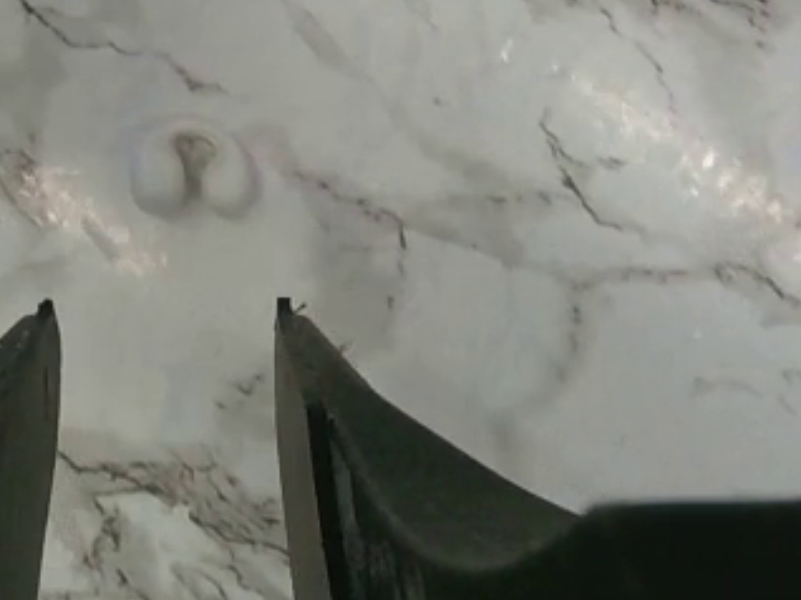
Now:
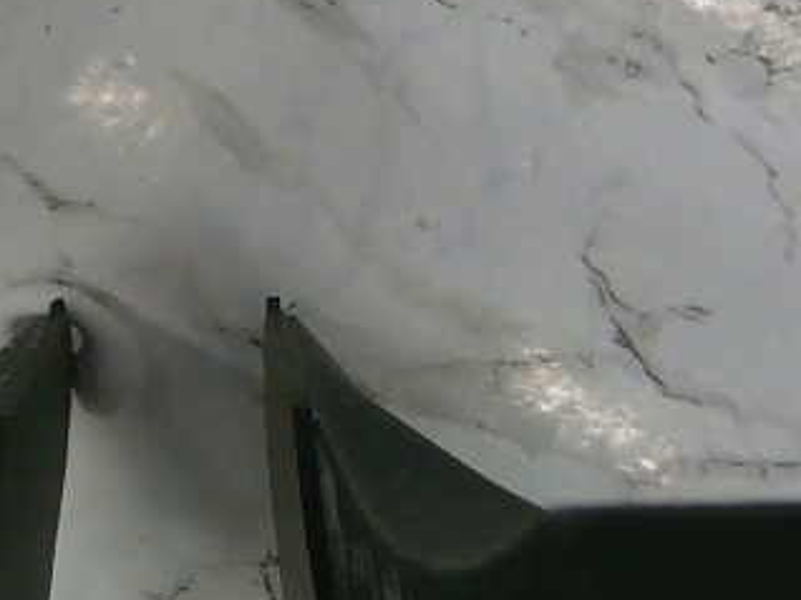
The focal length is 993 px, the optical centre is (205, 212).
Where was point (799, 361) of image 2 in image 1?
[683, 197]
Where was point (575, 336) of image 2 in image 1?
[536, 180]
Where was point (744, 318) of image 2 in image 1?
[646, 167]
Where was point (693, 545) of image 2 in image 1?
on the gripper
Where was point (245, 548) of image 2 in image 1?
hidden
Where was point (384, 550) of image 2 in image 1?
on the gripper
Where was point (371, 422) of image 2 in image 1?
on the gripper
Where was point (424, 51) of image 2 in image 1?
out of view
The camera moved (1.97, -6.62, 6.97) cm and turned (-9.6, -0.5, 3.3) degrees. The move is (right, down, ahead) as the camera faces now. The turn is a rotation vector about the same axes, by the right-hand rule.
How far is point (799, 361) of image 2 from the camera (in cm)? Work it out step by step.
Match in image 1: (683, 197)
Lens distortion: small
Without the rotation = (683, 197) rotated by (9.6, 0.5, -3.3) degrees = (696, 0)
Disparity in y = 0 - 361 = -361 px
Pixels from centre = 0 - 212 = -212 px
Depth = (focal length * move down - pixels from centre * move ahead) / disparity = (993 * (-6.62) - (-212) * 6.97) / (-361) = (-6573.66 - (-1477.64)) / (-361) = -5096.02 / (-361) = 14.1 cm
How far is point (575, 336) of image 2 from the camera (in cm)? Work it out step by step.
Match in image 1: (536, 180)
Lens distortion: small
Without the rotation = (536, 180) rotated by (9.6, 0.5, -3.3) degrees = (546, -9)
Disparity in y = -9 - 336 = -345 px
Pixels from centre = -9 - 212 = -221 px
Depth = (focal length * move down - pixels from centre * move ahead) / disparity = (993 * (-6.62) - (-221) * 6.97) / (-345) = (-6573.66 - (-1540.37)) / (-345) = -5033.29 / (-345) = 14.6 cm
